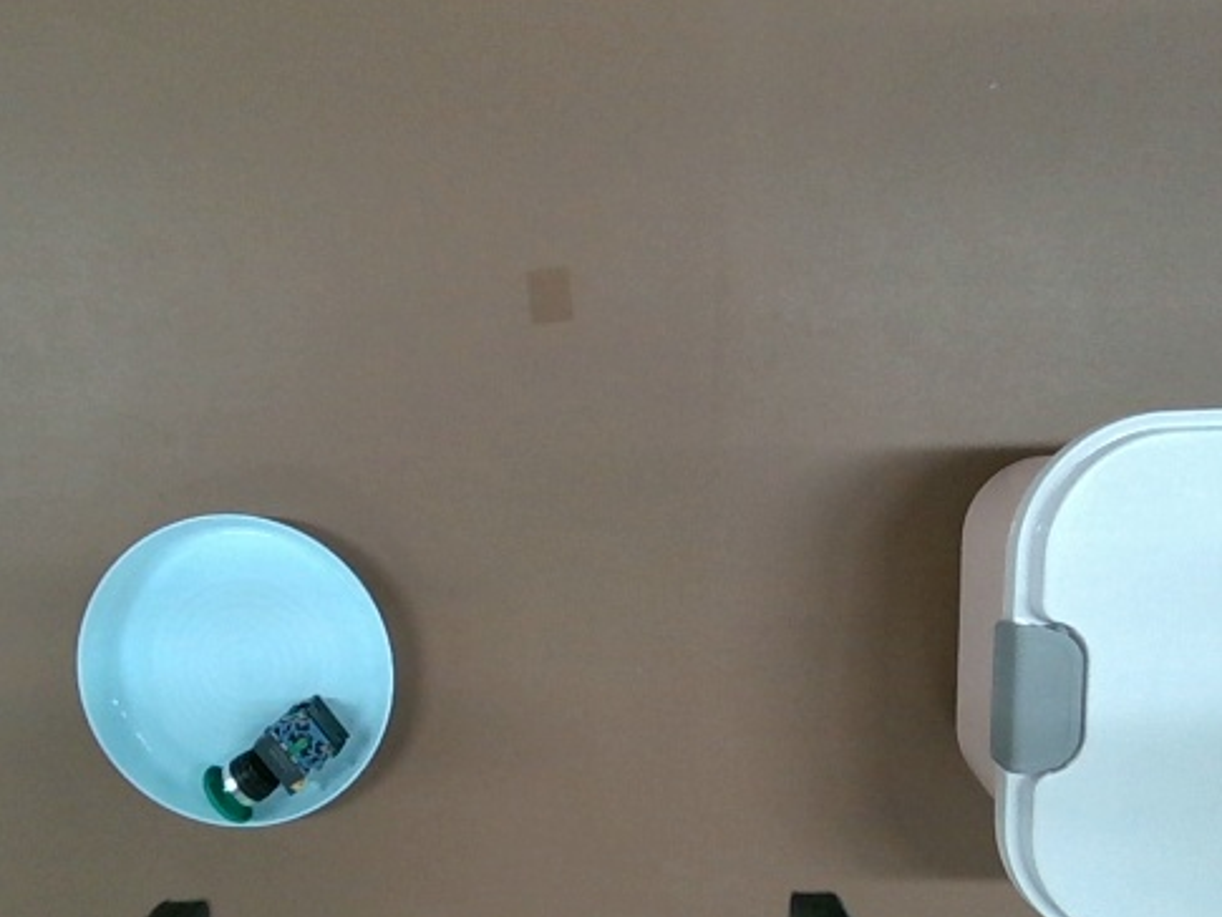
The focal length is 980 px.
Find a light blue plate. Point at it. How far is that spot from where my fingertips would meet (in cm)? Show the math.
Where the fingertips would meet: pixel (508, 916), depth ≈ 16.4 cm
Light blue plate: pixel (228, 618), depth ≈ 57.4 cm
Ahead = object depth − fingertip depth = 57.4 − 16.4 = 41.0 cm
Right of the fingertips ≈ -19.1 cm
Down from the fingertips ≈ -2.0 cm
Total distance = √(ahead² + right² + down²) = √(41.0² + (-19.1)² + (-2.0)²) = 45.3 cm
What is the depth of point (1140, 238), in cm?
52.8
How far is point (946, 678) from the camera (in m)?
0.562
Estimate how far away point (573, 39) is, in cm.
52.8
